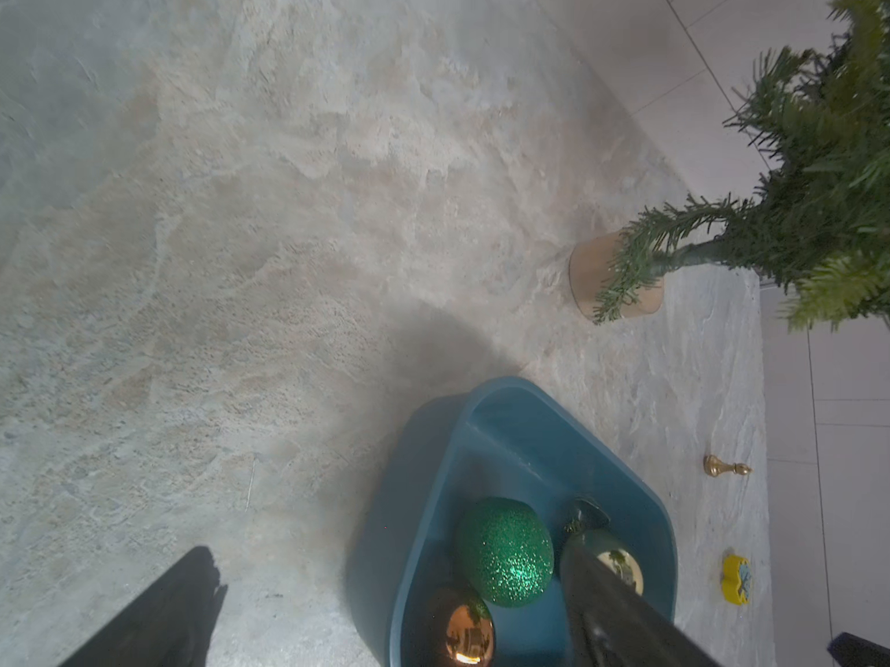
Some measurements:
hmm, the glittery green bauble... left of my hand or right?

Right

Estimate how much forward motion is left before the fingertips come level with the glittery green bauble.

Around 3.4 in

